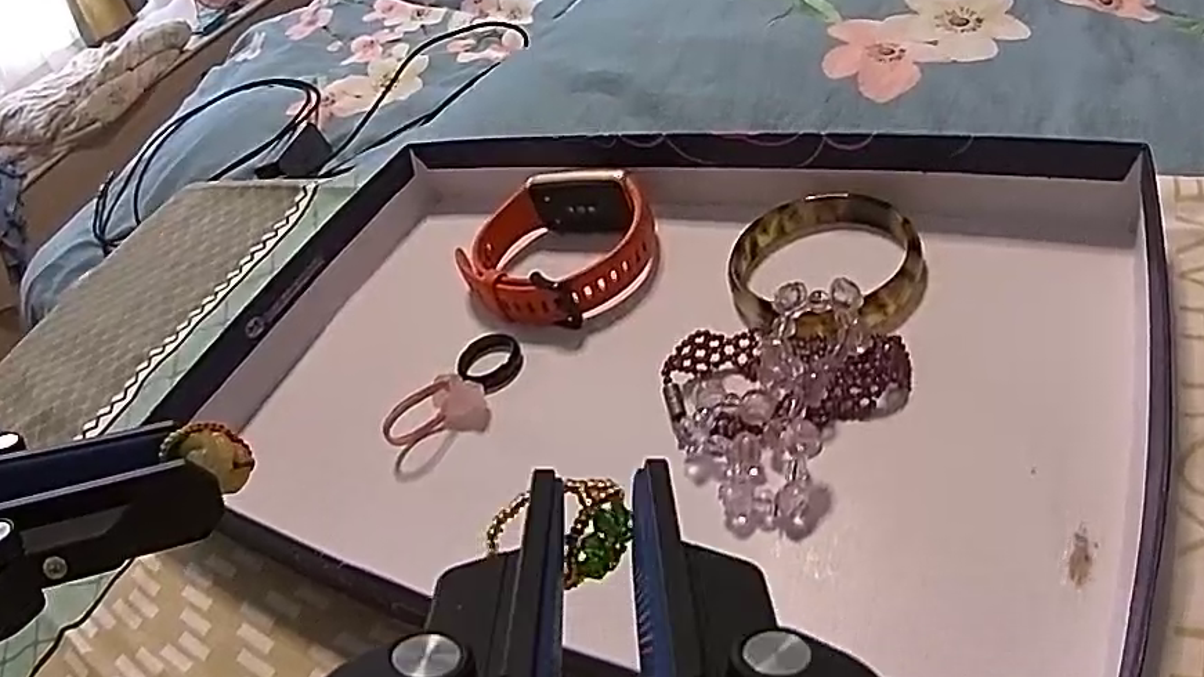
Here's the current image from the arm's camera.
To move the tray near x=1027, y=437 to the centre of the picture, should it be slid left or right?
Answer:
left
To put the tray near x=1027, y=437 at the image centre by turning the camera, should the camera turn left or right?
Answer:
right
